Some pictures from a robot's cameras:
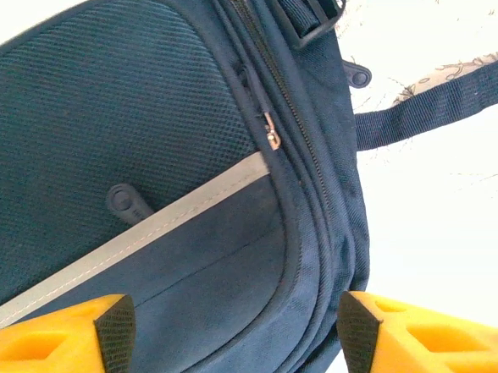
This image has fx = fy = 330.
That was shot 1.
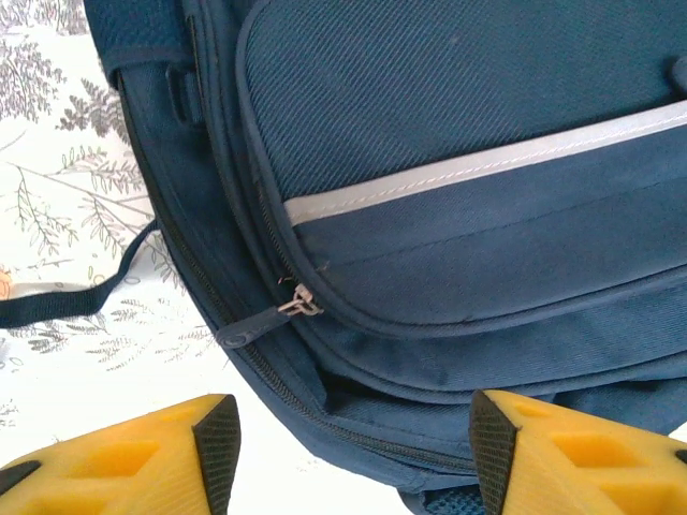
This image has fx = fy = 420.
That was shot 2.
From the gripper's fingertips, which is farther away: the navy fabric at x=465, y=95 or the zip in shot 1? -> the navy fabric
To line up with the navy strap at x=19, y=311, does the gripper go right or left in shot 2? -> left
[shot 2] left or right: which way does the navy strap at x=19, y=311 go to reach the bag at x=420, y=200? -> right
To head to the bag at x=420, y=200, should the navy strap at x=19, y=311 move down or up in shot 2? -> up
